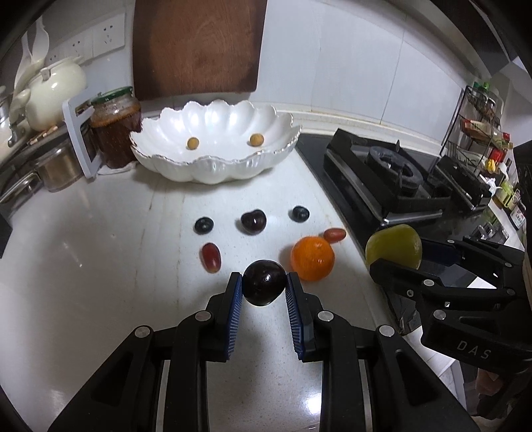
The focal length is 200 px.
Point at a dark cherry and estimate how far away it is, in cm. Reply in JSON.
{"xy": [253, 222], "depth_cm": 22.2}
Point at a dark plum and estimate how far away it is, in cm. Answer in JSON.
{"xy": [264, 282], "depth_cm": 11.2}
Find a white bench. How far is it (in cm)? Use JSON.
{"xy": [100, 266], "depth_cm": 18.0}
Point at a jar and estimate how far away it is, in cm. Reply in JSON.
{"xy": [115, 126], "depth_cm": 24.5}
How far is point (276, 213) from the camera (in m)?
0.260
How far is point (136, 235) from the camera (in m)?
0.216
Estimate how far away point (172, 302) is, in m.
0.170
